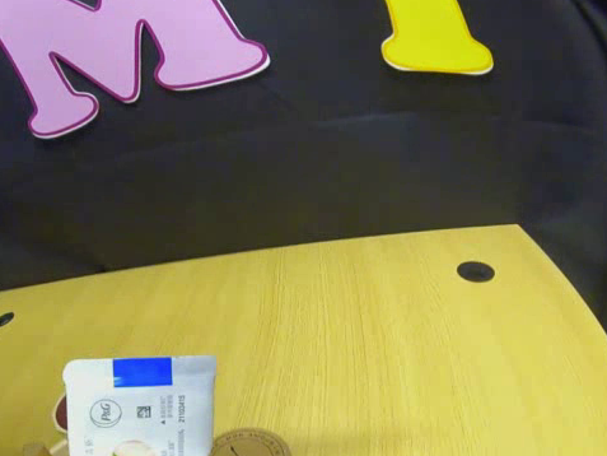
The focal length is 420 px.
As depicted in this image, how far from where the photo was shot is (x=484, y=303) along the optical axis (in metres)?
0.461

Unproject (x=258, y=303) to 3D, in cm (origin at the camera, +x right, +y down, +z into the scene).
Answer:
(-5.9, 11.6, 54.1)

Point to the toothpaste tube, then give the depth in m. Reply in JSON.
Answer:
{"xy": [141, 442], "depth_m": 0.097}

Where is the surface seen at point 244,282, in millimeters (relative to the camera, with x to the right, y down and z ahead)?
(-88, 92, 605)

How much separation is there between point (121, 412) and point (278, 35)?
0.527 metres

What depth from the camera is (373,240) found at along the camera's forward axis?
659 mm

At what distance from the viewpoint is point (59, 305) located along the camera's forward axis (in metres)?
0.645

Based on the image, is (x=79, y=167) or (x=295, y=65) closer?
(x=295, y=65)

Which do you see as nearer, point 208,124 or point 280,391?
point 280,391

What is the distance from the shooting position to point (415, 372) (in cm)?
37.7

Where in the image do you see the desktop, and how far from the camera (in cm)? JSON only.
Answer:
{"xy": [466, 429], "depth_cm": 30.0}

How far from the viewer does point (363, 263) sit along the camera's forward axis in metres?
0.597

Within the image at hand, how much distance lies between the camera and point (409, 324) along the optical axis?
45.1cm

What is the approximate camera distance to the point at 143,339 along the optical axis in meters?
0.502

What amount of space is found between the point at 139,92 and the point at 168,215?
237 mm

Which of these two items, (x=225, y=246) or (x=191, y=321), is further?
(x=225, y=246)

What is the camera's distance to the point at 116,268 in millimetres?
706

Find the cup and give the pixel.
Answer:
(59,414)

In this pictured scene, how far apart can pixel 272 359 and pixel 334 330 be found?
0.083 m

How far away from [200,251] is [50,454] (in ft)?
1.608
